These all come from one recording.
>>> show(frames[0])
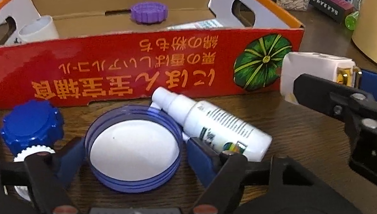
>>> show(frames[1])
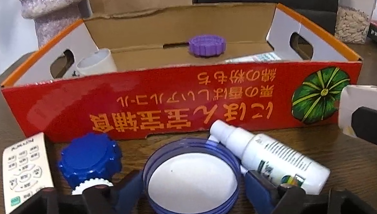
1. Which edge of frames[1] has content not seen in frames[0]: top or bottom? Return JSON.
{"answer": "top"}
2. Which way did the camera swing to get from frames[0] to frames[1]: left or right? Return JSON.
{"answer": "left"}
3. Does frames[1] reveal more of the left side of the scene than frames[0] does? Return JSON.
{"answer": "yes"}
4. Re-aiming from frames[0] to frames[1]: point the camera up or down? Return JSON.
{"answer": "up"}
